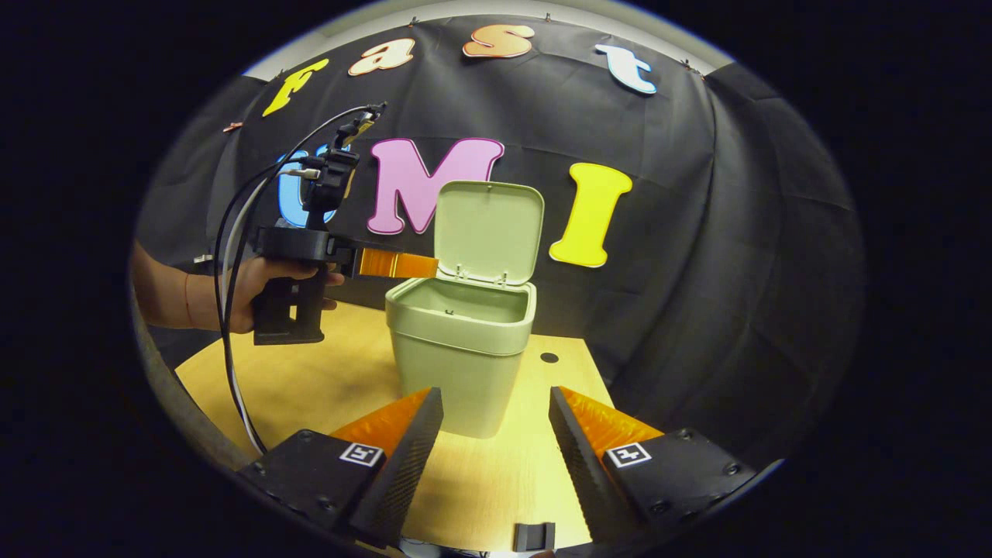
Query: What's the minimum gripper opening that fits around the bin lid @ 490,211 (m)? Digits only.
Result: 0.193
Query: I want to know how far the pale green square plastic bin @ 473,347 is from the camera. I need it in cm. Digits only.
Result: 27.3
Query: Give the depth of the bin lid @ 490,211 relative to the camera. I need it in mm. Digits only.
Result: 416
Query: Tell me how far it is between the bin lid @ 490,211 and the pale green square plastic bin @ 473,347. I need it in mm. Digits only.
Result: 268
